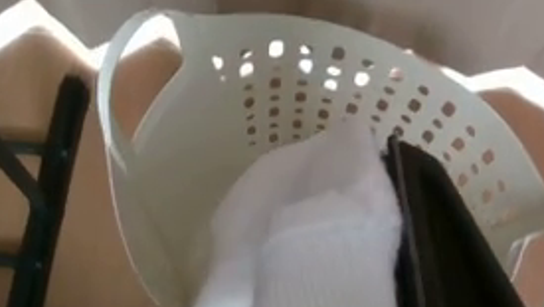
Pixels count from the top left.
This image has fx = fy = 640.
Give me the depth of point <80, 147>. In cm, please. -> The distance from the camera to point <80, 147> is 98.5 cm.
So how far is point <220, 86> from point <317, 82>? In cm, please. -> In the real scene, point <220, 86> and point <317, 82> are separated by 11.8 cm, point to point.
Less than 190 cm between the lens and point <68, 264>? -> yes
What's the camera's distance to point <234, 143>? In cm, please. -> From the viewpoint of this photo, point <234, 143> is 87.6 cm away.
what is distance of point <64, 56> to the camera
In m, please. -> From the lens, point <64, 56> is about 1.048 m away.
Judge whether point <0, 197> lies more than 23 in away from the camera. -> yes
